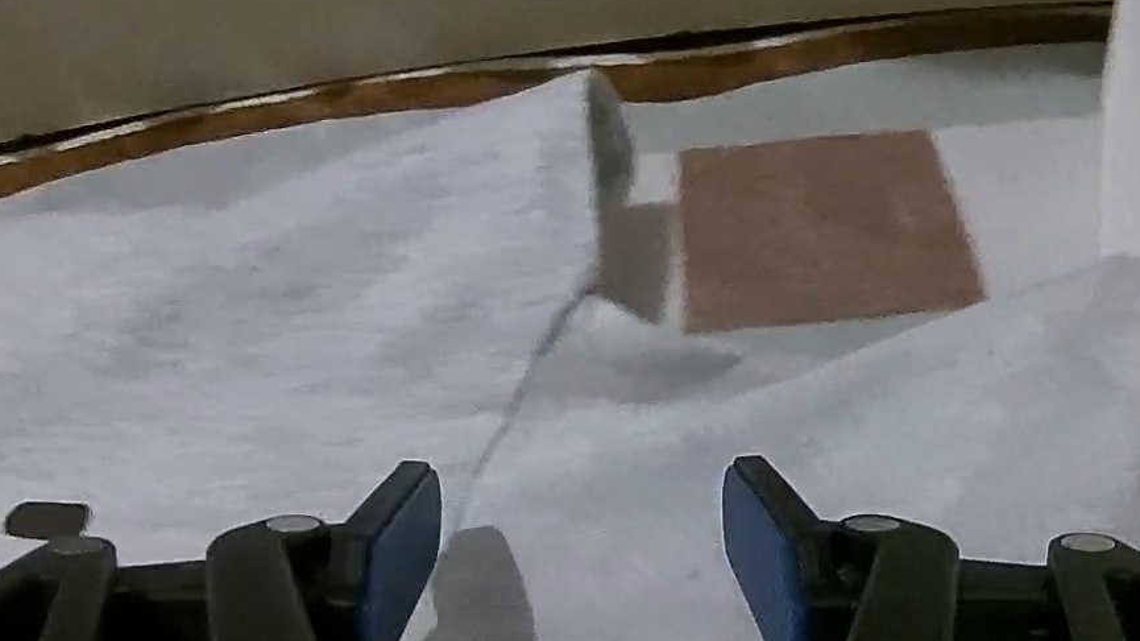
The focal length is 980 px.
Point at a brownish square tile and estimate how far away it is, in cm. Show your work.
Pixel: (800, 231)
Edges: (683, 241), (959, 217)
Size in the image = sqrt((959 - 683)^2 + (241 - 217)^2) = 277 px
Actual size: about 6.9 cm
Depth = focal length * actual size / size in the image = 980 * 6.9 / 277 = 24.4 cm
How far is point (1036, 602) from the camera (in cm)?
8.2
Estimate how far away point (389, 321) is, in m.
0.227
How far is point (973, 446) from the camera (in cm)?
18.0
